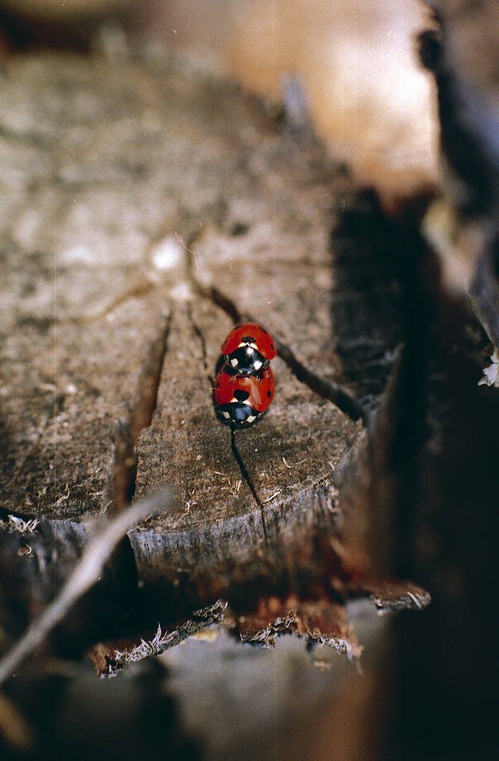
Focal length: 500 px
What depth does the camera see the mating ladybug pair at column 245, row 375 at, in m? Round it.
Around 0.05 meters

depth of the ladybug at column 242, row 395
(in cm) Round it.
Around 4 centimeters

